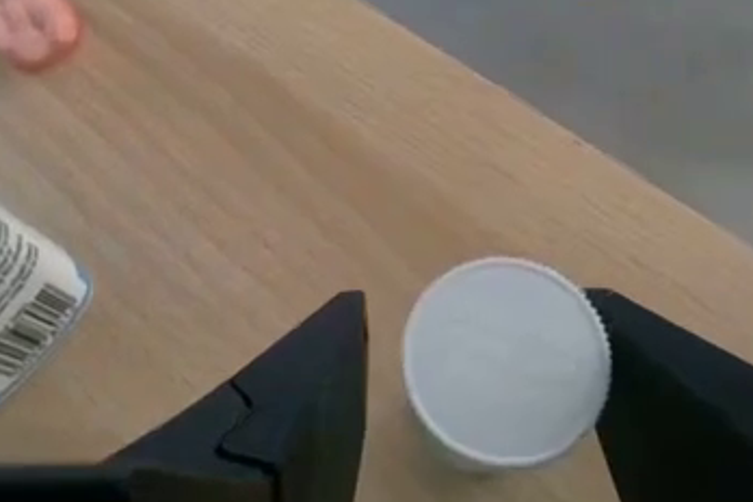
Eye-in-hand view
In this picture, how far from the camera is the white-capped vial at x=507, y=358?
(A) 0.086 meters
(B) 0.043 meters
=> (A) 0.086 meters
